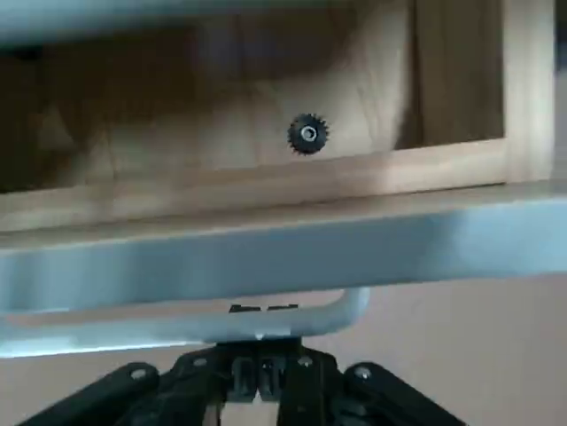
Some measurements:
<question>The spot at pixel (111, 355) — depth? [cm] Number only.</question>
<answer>42.3</answer>
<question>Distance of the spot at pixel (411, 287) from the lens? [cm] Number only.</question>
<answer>38.3</answer>
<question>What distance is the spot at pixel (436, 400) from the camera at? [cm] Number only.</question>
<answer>39.8</answer>
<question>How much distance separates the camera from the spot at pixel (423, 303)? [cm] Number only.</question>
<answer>38.5</answer>
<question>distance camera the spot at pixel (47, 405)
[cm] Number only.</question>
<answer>43.9</answer>
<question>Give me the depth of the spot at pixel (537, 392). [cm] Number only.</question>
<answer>38.7</answer>
